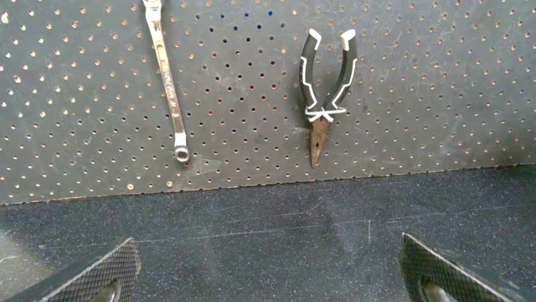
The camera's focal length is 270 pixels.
**State whether the pegboard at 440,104 appears left or right of the gripper.
[A] left
[B] right**
B

**Looking at the image, how far left or right of the fingertips is the pliers at 319,110?
[A] right by 0.05 m
[B] left by 0.05 m**
A

**Along the approach vector, what's the offset from the TCP to the wrench?
[A] 0.14 m
[B] 0.22 m
[C] 0.35 m
[D] 0.55 m**
B

**Suppose you drive the end effector forward by 0.6 m. Would you still come up short of the pegboard?
[A] No
[B] Yes**
A

**Relative to the TCP, is the wrench off to the right?
[A] No
[B] Yes**
A

